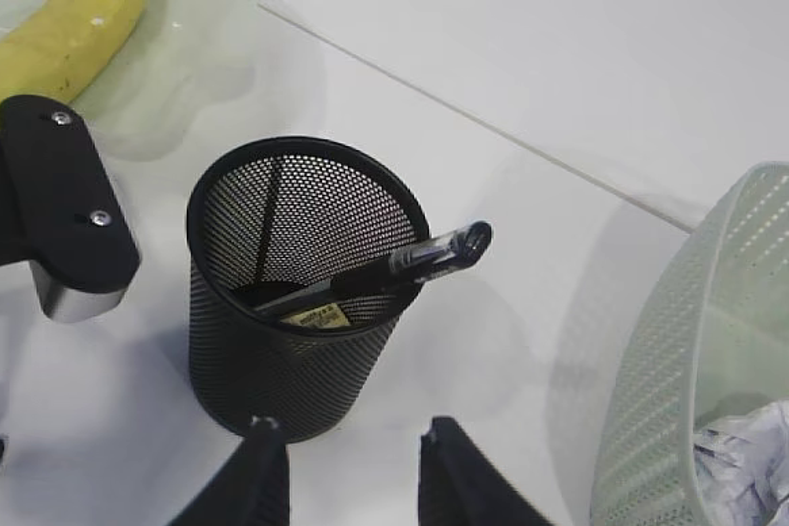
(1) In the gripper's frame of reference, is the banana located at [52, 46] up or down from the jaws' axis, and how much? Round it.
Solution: 5 centimeters up.
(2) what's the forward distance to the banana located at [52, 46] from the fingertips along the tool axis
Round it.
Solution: 25 centimeters.
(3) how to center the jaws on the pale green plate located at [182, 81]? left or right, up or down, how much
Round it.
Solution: 9 centimeters to the left / 3 centimeters up.
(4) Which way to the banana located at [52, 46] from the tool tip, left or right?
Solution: Left.
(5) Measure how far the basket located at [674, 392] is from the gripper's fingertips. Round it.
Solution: 17 centimeters.
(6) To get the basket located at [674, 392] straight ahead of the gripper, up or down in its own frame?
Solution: Down.
